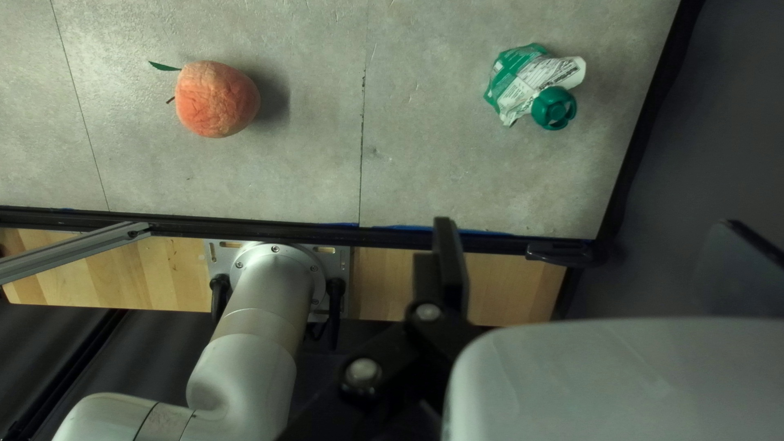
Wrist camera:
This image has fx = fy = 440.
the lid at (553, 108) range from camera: 322 mm
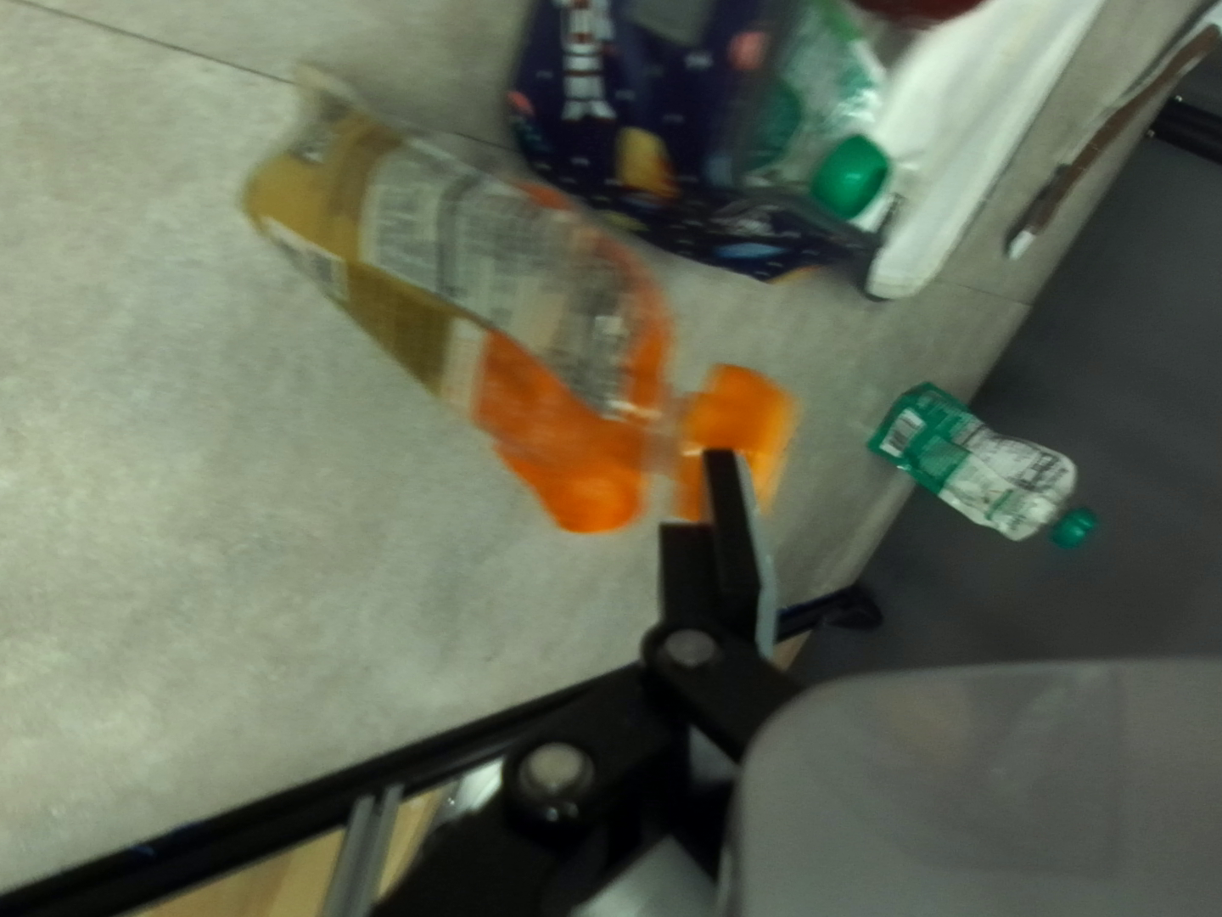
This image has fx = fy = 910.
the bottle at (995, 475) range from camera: 647 mm
